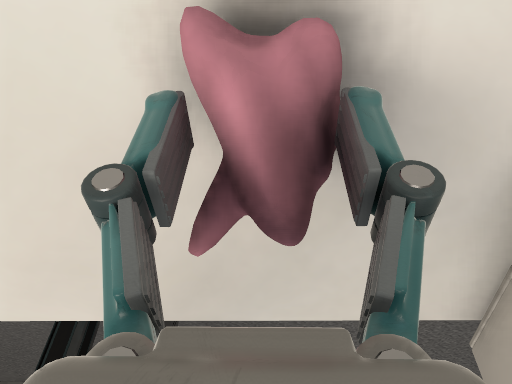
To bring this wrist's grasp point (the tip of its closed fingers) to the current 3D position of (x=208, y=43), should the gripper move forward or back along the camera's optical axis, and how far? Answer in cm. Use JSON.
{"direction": "back", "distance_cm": 2.5}

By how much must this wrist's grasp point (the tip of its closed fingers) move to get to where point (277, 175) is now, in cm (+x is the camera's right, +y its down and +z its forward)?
(0.4, 1.4, -2.1)

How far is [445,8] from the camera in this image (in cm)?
15.2

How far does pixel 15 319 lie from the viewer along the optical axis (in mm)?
349

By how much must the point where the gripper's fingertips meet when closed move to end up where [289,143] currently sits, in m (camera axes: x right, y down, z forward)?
(0.008, 0.004, -0.014)

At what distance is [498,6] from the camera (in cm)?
15.1

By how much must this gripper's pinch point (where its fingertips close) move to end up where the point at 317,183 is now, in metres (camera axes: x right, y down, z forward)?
(0.020, 0.016, 0.003)

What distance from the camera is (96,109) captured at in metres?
0.188

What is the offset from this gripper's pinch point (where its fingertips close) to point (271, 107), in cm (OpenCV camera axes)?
(0.2, -0.4, -2.8)

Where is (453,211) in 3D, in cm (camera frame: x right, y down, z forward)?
(12.1, 1.2, 23.6)

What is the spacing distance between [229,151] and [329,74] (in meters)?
0.042

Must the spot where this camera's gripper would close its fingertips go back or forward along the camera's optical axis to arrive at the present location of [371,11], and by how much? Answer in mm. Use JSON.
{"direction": "forward", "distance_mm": 18}

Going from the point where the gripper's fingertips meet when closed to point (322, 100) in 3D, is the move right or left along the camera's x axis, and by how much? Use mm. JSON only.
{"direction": "right", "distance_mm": 20}

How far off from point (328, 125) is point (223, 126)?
2.05 inches

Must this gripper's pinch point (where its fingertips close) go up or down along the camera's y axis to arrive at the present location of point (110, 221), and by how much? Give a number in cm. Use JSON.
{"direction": "down", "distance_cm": 2.7}

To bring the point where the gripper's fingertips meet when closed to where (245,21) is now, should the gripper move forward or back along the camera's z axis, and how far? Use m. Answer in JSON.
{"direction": "forward", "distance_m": 0.022}

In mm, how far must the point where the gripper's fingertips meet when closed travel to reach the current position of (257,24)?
55

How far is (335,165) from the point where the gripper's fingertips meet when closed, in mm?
87

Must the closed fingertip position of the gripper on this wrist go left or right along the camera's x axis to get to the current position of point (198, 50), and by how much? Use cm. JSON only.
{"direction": "left", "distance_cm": 1.9}

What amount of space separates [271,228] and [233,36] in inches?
2.62
